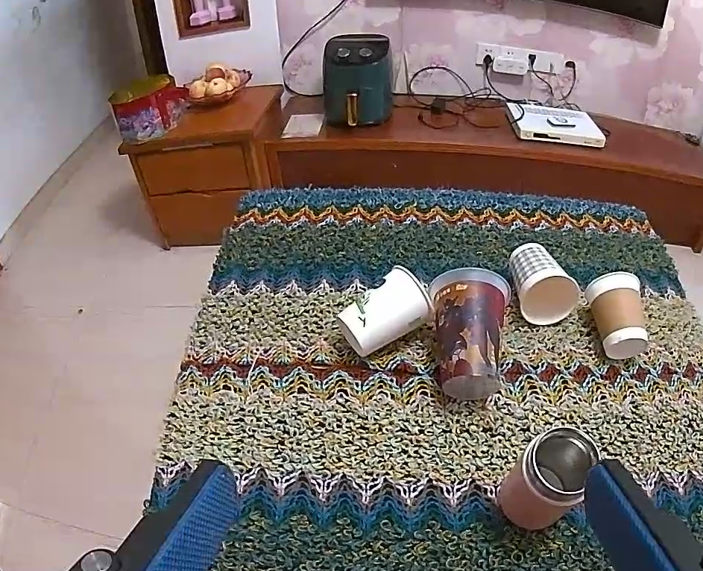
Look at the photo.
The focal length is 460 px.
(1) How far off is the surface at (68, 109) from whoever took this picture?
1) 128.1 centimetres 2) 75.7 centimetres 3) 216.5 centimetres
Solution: 3) 216.5 centimetres
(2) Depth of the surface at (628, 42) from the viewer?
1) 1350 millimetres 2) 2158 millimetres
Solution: 1) 1350 millimetres
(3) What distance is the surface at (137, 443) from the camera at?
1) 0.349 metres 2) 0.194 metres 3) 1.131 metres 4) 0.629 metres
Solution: 3) 1.131 metres
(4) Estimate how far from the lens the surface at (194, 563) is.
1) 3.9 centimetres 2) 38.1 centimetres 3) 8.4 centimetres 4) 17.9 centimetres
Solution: 3) 8.4 centimetres
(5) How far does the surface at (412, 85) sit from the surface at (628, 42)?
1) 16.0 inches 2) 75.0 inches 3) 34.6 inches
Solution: 3) 34.6 inches
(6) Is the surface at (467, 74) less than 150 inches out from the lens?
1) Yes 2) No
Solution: 1) Yes
